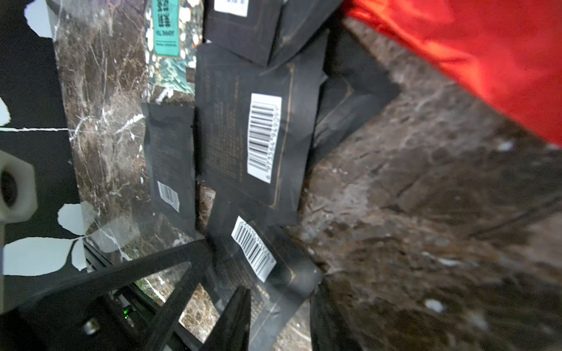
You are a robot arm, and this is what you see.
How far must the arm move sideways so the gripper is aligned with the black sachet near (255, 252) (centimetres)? left: 1.4 centimetres
